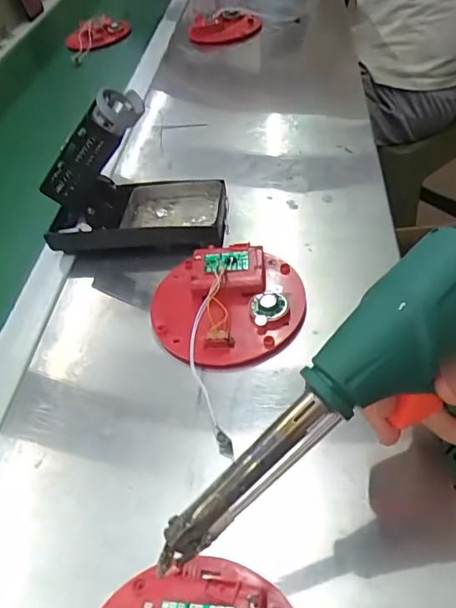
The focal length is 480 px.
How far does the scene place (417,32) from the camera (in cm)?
90.8

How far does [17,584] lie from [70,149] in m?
0.333

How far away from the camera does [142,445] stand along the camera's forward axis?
315mm

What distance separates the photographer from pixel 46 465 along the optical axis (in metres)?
0.322

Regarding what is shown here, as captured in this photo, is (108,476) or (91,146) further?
(91,146)

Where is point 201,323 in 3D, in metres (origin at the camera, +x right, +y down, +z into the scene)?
(-0.020, 0.015, 0.367)

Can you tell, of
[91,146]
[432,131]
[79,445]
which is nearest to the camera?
[79,445]

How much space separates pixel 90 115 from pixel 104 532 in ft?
1.026

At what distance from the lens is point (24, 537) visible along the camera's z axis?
0.293m

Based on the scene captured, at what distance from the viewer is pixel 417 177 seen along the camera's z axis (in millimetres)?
1096

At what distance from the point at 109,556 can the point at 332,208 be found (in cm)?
34.6

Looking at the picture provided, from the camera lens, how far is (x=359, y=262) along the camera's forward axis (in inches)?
16.54

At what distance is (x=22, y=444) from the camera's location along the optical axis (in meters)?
0.334

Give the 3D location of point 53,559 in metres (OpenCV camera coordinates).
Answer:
(-0.102, 0.149, 0.281)

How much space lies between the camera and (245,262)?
39.3cm

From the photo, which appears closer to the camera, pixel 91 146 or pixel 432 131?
pixel 91 146

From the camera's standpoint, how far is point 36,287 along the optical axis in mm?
451

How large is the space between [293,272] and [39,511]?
254 mm

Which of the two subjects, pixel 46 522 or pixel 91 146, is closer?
pixel 46 522

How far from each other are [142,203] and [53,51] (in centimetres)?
100.7

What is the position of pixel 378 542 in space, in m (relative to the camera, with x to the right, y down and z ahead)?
(0.115, 0.181, 0.368)

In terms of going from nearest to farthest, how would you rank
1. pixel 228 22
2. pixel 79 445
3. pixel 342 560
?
pixel 79 445 < pixel 342 560 < pixel 228 22

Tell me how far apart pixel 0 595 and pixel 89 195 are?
0.329m
